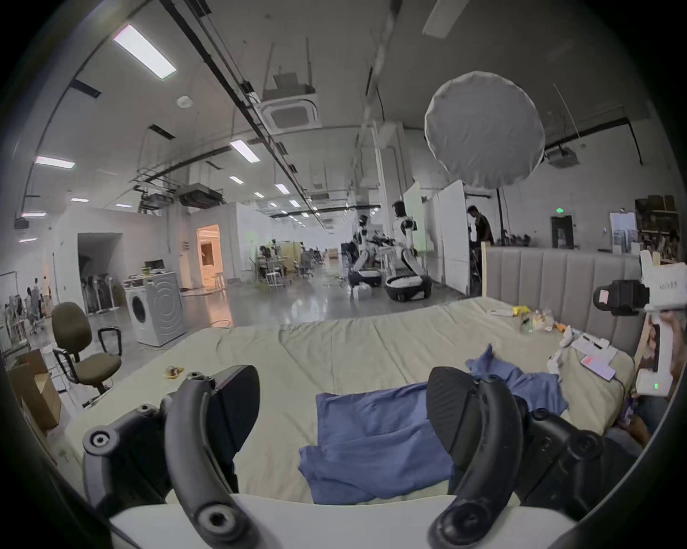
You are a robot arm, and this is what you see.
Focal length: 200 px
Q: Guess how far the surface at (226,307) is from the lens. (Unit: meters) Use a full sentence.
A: Measured from the camera, the surface at (226,307) is 3.72 m away.
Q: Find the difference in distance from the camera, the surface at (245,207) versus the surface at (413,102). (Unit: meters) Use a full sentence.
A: Seen from the camera, the surface at (245,207) lies further off than the surface at (413,102) by about 2.72 m.
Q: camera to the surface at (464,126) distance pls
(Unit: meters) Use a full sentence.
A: The surface at (464,126) is at a depth of 0.91 m.
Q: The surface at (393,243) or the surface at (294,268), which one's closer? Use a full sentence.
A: Of the surface at (294,268) and the surface at (393,243), the lower depth value goes to the surface at (393,243).
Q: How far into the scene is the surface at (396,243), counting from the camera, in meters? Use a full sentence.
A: The distance between the lens and the surface at (396,243) is 2.94 m.
